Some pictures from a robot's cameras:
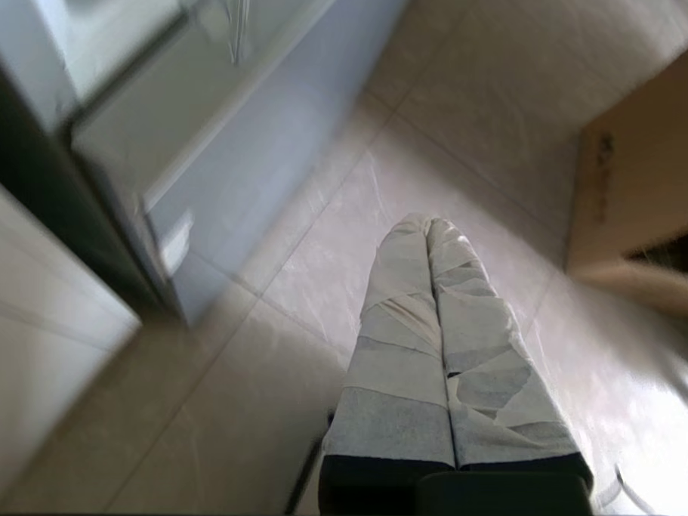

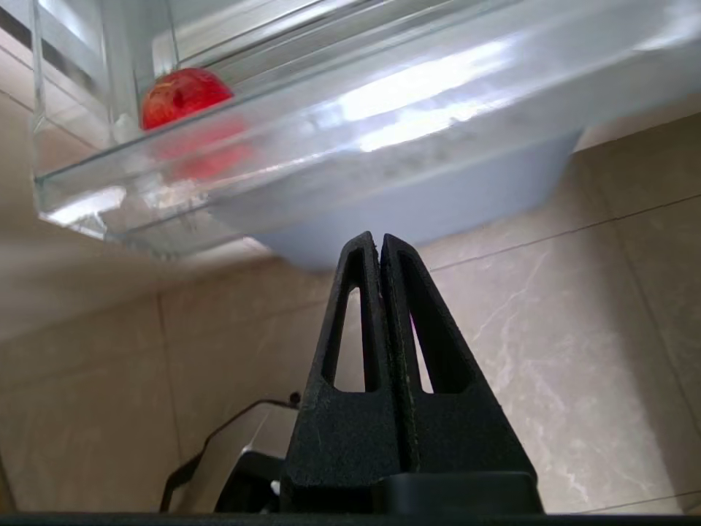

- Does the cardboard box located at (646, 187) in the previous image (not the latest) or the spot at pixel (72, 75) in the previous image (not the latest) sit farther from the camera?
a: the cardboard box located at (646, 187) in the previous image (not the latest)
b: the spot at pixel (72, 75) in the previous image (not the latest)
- a
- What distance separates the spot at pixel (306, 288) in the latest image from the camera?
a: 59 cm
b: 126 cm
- b
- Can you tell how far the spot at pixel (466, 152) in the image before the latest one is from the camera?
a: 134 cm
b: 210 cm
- a
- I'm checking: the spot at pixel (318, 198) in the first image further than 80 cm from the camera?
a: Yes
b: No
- a
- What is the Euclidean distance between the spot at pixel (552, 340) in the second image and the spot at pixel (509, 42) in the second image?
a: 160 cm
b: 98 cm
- b
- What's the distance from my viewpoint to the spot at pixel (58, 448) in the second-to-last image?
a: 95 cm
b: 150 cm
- a
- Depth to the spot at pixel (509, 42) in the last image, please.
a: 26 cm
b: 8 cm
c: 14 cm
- a
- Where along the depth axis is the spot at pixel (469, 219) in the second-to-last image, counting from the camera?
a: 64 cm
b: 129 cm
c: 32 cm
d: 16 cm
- b
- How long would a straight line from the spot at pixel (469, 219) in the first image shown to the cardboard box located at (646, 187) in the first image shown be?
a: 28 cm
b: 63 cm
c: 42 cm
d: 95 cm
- c
